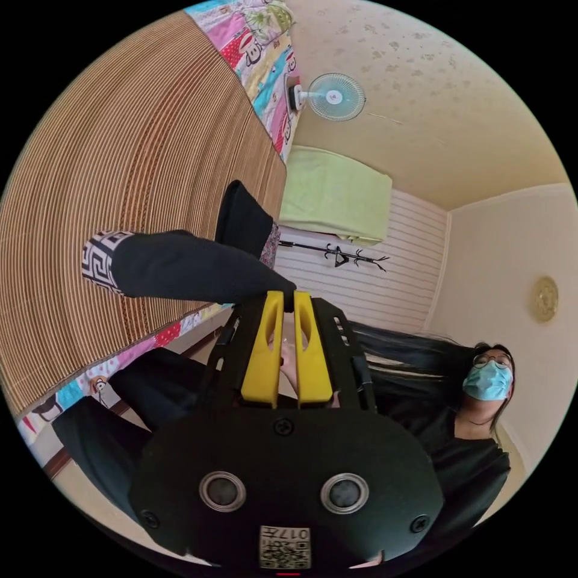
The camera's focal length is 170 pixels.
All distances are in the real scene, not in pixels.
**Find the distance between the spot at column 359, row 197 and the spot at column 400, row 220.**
About 0.95 metres apart.

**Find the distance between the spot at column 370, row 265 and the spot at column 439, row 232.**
About 1.64 metres apart.

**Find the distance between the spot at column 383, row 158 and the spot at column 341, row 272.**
About 1.91 metres apart.

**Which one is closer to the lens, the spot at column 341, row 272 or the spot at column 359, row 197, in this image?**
the spot at column 359, row 197

